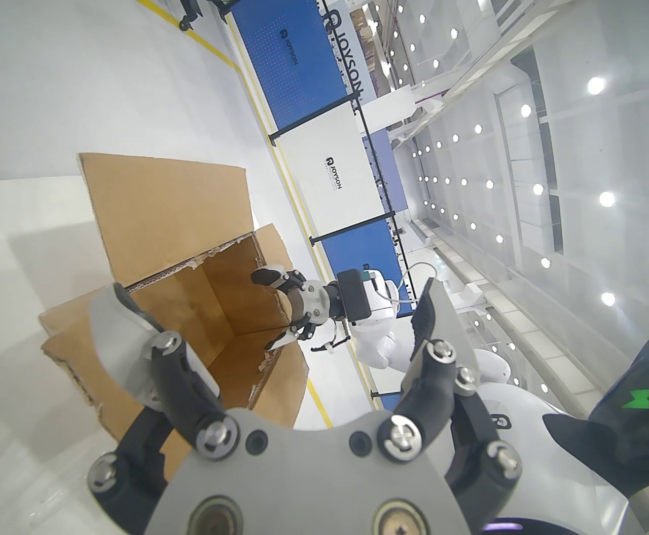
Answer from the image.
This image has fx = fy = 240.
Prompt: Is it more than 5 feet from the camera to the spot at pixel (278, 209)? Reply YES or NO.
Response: YES

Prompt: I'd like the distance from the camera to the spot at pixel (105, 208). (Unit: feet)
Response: I'd estimate 0.6 feet.

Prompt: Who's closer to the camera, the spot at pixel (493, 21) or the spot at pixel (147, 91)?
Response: The spot at pixel (147, 91) is closer.

